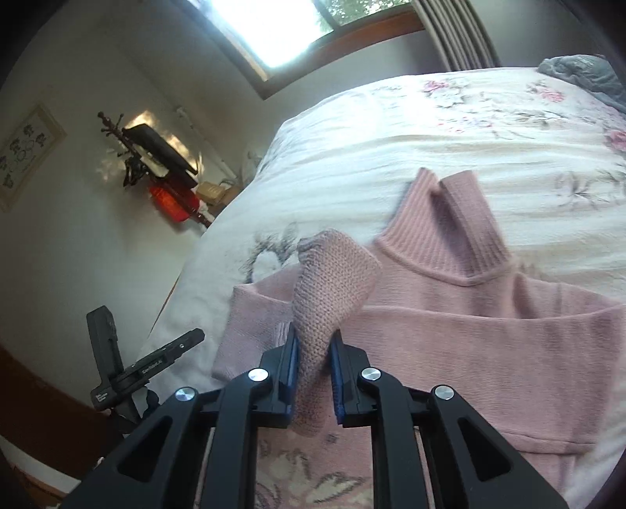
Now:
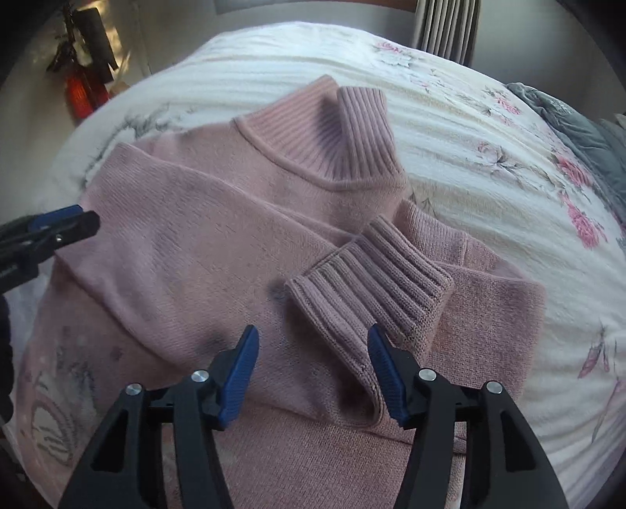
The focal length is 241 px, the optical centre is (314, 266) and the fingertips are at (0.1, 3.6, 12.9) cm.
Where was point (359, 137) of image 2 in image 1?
[474, 233]
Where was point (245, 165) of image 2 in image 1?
[403, 284]
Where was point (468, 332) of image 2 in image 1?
[572, 364]
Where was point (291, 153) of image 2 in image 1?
[430, 261]
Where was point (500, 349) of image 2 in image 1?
[594, 370]
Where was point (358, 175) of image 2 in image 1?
[484, 269]
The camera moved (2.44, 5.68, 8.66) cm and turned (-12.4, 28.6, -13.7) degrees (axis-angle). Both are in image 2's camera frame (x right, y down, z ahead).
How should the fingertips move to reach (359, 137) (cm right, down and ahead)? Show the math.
Match in image 1: (474, 233)
Lens distortion: too large to triangulate
Estimated depth ~ 20.4 cm
Right of the camera ~ 4.4 cm
Down from the camera ~ -12.4 cm
Offset = (right, down, depth) - fingertips = (4.4, -12.4, 20.4) - (0.1, 3.6, 12.9) = (4.3, -16.0, 7.5) cm
Between the fingers? no
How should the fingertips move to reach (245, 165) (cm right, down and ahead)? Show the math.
Match in image 1: (403, 284)
Lens distortion: too large to triangulate
Estimated depth ~ 19.7 cm
Right of the camera ~ -6.1 cm
Down from the camera ~ -9.1 cm
Offset = (right, down, depth) - fingertips = (-6.1, -9.1, 19.7) - (0.1, 3.6, 12.9) = (-6.2, -12.7, 6.8) cm
Between the fingers? no
